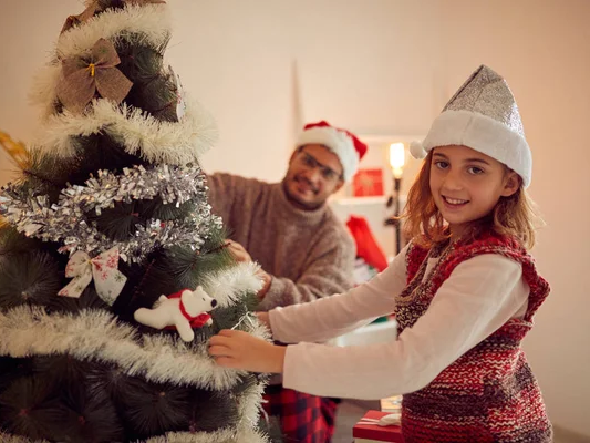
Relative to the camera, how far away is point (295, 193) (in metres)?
2.44

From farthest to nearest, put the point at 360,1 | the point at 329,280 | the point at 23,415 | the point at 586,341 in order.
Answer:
1. the point at 360,1
2. the point at 586,341
3. the point at 329,280
4. the point at 23,415

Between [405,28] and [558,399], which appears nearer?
[558,399]

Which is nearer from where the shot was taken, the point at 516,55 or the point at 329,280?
the point at 329,280

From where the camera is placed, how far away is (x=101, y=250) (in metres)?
1.06

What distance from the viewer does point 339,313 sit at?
151 cm

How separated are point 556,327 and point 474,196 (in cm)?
214

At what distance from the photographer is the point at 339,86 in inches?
144

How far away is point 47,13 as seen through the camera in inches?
87.6

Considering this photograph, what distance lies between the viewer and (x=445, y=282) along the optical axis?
117 cm

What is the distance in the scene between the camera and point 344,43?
3662 millimetres

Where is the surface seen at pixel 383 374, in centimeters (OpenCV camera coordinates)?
(16, 28, 107)

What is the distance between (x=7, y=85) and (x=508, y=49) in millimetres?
2690

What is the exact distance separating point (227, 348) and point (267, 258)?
1406 millimetres

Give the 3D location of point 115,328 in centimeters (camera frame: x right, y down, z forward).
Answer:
(-31, 19, 103)

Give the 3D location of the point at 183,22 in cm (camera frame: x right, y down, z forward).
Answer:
(-54, -95, 282)

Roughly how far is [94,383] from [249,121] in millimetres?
2355

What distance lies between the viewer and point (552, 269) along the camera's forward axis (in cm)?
314

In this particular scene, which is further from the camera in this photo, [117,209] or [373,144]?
[373,144]

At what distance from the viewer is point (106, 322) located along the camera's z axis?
1.02 meters

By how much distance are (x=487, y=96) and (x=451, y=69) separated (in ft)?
9.52

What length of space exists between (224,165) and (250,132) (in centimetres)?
26

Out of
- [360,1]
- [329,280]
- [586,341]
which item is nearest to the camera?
[329,280]
